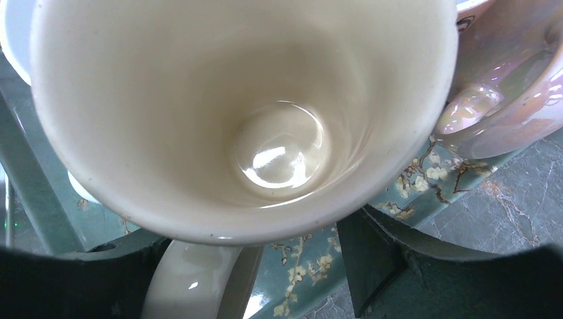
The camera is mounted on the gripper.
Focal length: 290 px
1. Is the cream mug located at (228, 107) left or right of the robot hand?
left
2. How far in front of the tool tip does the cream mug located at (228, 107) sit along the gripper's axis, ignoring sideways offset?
~1.4 inches
